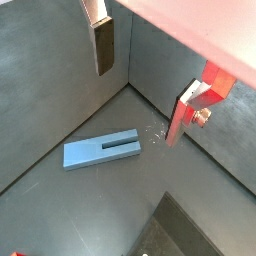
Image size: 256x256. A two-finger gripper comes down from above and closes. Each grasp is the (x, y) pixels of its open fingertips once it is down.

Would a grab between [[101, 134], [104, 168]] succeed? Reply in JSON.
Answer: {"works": true}

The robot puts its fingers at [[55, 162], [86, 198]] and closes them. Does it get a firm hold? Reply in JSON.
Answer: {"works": false, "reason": "slips"}

